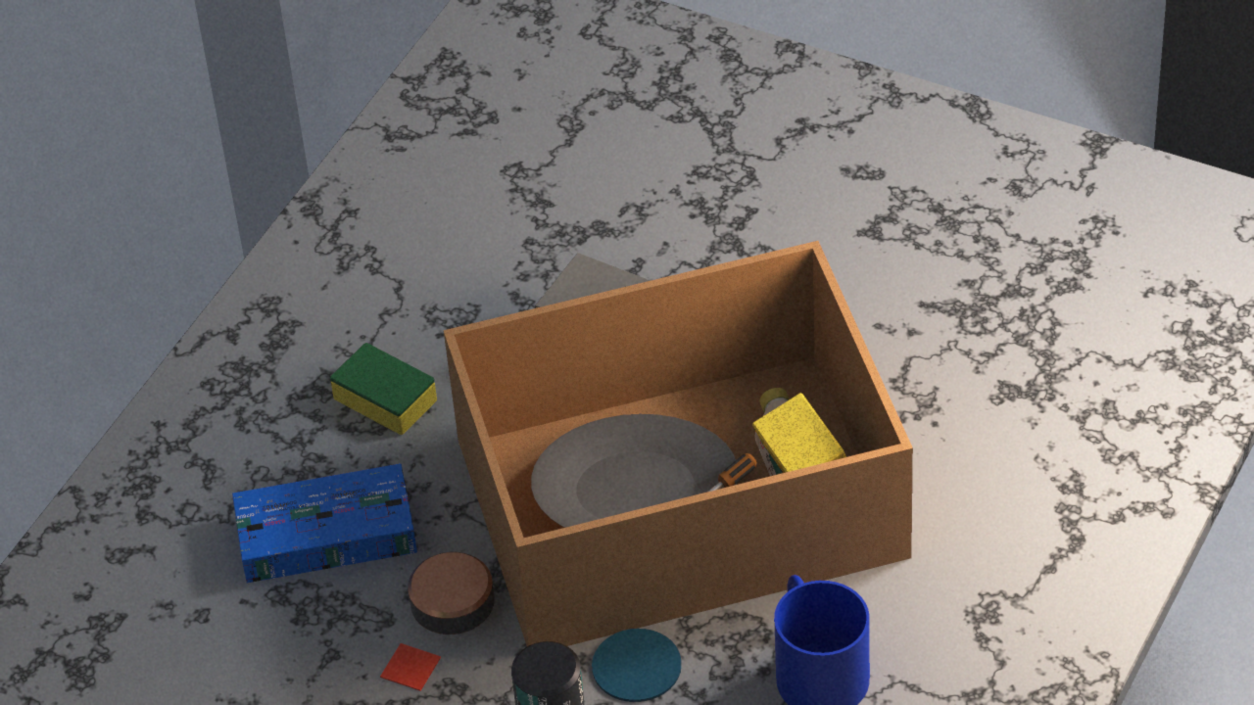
**Question:** the mug located at column 822, row 644 further than 4.4 m from cam
**Answer:** No.

**Question:** Straight-line distance, the coaster located at column 636, row 665 to the mug located at column 822, row 644? Reply in plain English.
**Answer:** Roughly 0.19 m in a straight line.

**Question:** How far off is the sponge located at column 383, row 388 from whoever took this picture? Reply in plain English.
**Answer:** I'd say 3.64 m.

**Question:** Pixel column 798, row 331 is how far from the camera? Reply in plain English.
**Answer:** The camera is 3.64 m from pixel column 798, row 331.

**Question:** What's the camera's distance to the coaster located at column 636, row 665? Reply in plain English.
**Answer:** The coaster located at column 636, row 665 sits about 3.41 m away.

**Question:** How far into the scene is the tile located at column 410, row 667, counting from the camera? Reply in plain English.
**Answer:** Depth: 3.43 m.

**Question:** Give me the depth of pixel column 656, row 404. Reply in plain English.
**Answer:** I'd estimate 3.65 m.

**Question:** what is distance of pixel column 250, row 681 to the camera
Reply in plain English.
**Answer:** Close to 3.43 m.

